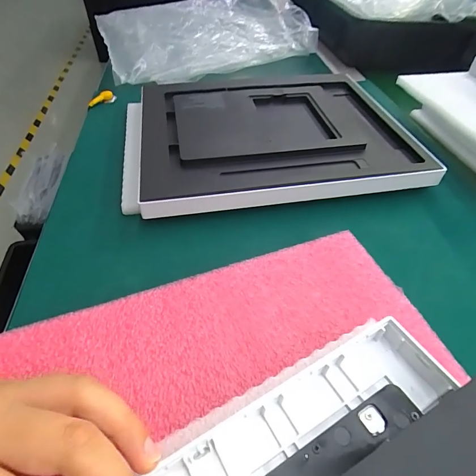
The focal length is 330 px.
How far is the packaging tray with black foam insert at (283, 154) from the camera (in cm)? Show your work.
Opposite edges: (121, 192), (445, 168)
Physical size ~ 39.3 cm
Size in pixels = sqrt((445 - 121)**2 + (192 - 168)**2) = 325 px
Distance from the camera = focal length * physical size / size in pixels = 330 * 39.3 / 325 = 39.9 cm
